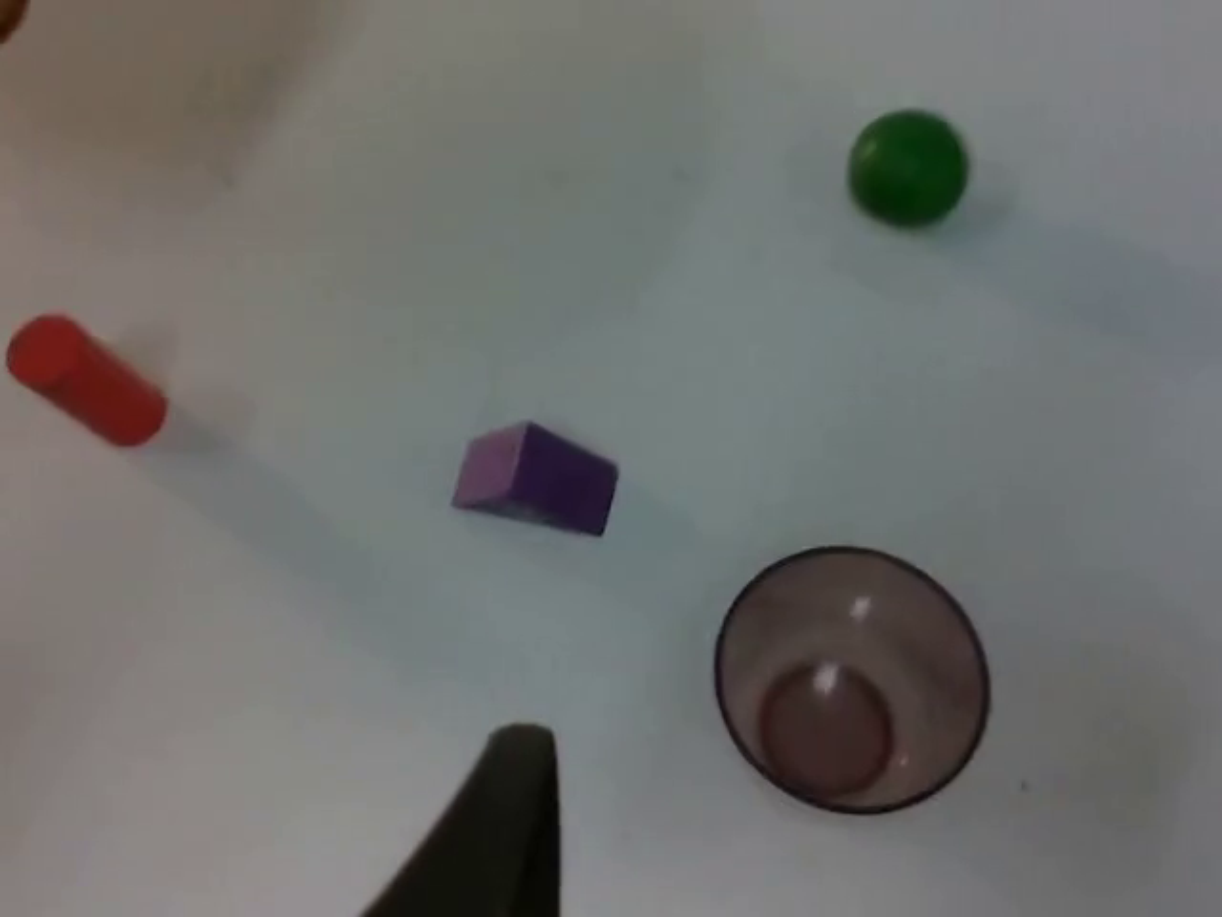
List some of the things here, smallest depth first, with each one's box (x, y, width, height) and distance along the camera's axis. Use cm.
- brown transparent cup: [714, 546, 277, 268], 39.1 cm
- purple block: [453, 422, 166, 113], 40.3 cm
- red cylinder: [8, 315, 160, 132], 40.4 cm
- green ball: [848, 111, 122, 116], 43.1 cm

